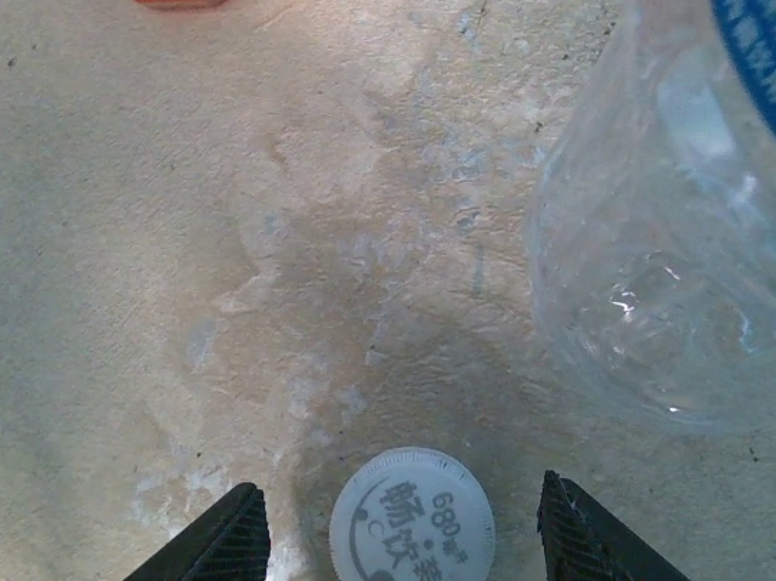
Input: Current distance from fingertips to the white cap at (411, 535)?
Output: 0.4 cm
